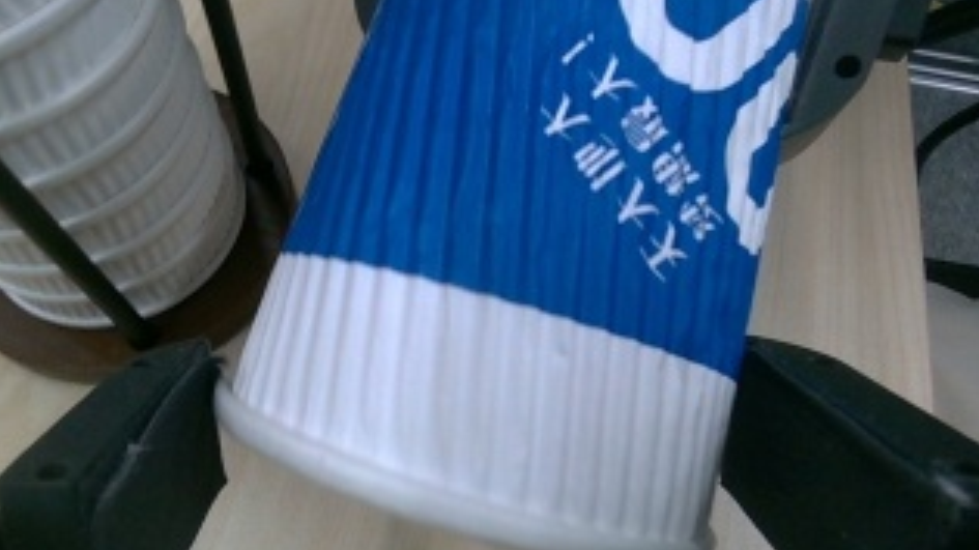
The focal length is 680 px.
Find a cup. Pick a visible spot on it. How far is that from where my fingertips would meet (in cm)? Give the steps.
Where the fingertips would meet: at (465, 377), depth ≈ 11.4 cm
Cup: at (486, 374), depth ≈ 7.0 cm
Ahead = object depth - fingertip depth = 7.0 - 11.4 = -4.4 cm
Right of the fingertips ≈ -0.1 cm
Down from the fingertips ≈ -0.3 cm
Straight-line distance = sqrt(ahead^2 + right^2 + down^2) = sqrt((-4.4)^2 + (-0.1)^2 + (-0.3)^2) = 4.4 cm
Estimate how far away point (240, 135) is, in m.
0.196
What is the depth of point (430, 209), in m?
0.074
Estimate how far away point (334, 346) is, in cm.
7.4
